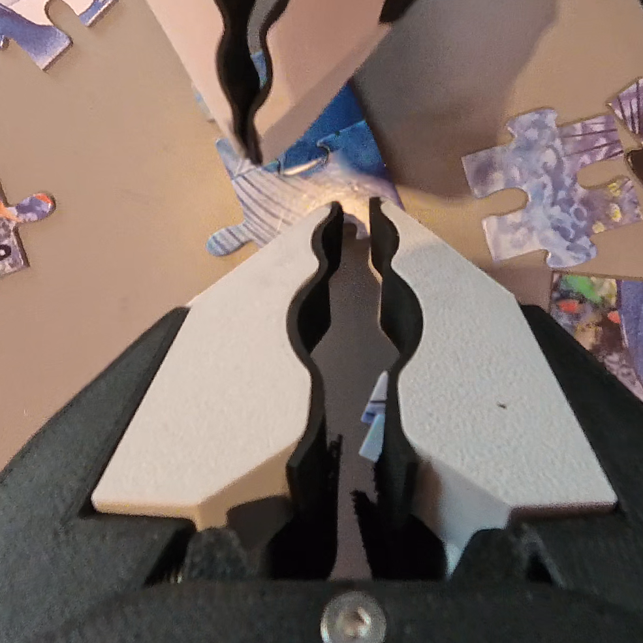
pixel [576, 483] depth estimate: 66 mm.
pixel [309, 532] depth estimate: 173 mm.
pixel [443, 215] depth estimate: 158 mm.
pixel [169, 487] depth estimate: 70 mm.
